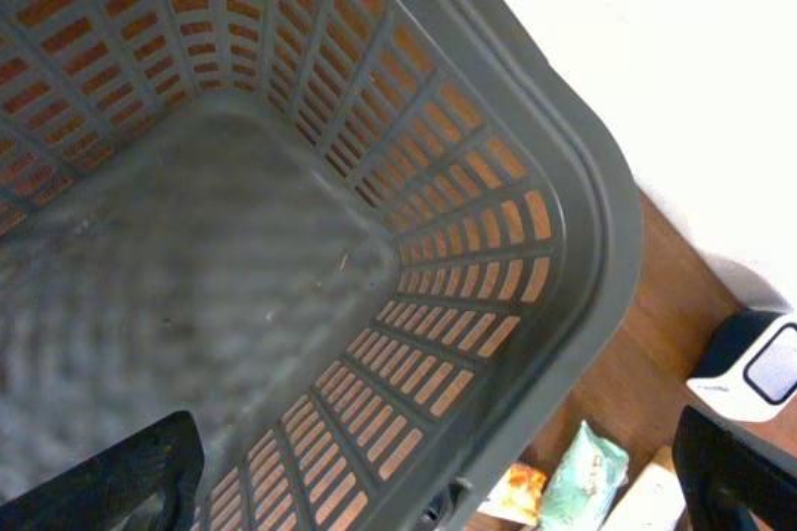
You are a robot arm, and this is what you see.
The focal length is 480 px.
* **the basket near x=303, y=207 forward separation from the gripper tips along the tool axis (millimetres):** 327
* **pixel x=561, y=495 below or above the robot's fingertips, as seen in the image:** below
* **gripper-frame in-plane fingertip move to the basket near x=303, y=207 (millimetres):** 121 to the left, 65 down
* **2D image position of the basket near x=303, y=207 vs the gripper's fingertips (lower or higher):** higher
